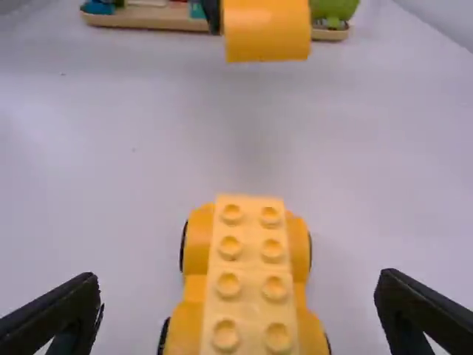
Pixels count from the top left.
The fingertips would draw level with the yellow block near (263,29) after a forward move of 2.0 in.
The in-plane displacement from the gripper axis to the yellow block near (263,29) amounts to 0.3 in to the right and 3.0 in up.
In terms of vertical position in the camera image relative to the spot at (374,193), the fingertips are further down.
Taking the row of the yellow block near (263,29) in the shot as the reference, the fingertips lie below it.
